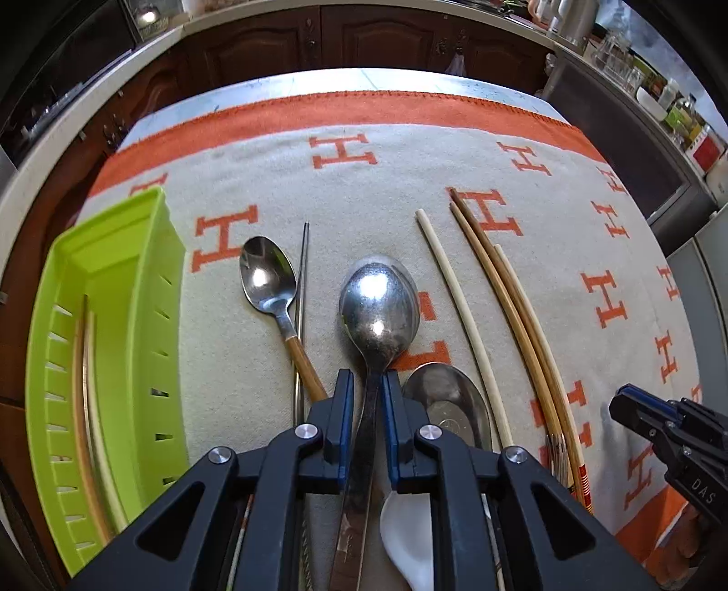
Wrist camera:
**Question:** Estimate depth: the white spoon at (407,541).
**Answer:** About 3.9 inches.

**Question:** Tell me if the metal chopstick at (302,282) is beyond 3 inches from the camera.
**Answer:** Yes.

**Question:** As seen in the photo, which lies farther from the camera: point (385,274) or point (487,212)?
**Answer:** Point (487,212).

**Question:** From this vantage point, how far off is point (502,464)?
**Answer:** About 2.5 inches.

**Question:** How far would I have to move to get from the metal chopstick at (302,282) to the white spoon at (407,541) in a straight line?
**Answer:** About 5.8 inches.

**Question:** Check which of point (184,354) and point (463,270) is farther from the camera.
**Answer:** Point (463,270).

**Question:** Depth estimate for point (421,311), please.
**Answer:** About 5.7 inches.

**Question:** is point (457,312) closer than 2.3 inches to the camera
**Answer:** No.

